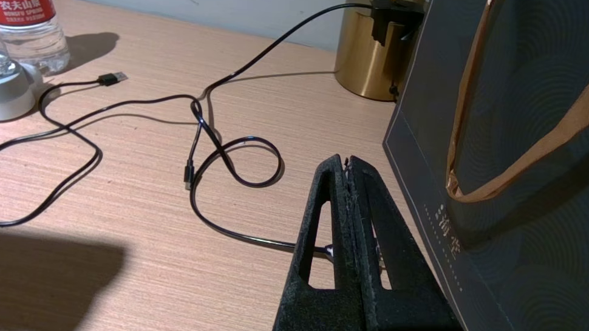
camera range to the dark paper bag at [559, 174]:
8.1 inches
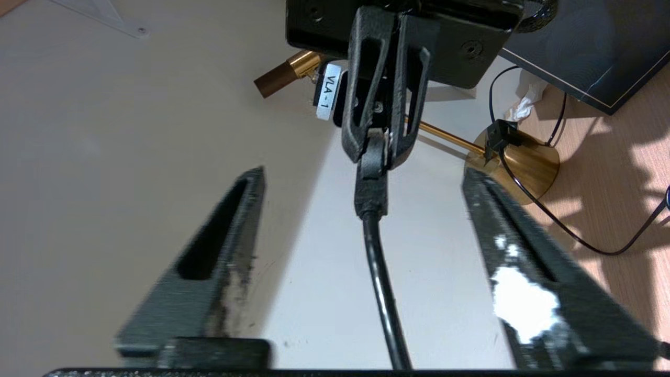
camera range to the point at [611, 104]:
20.0 inches
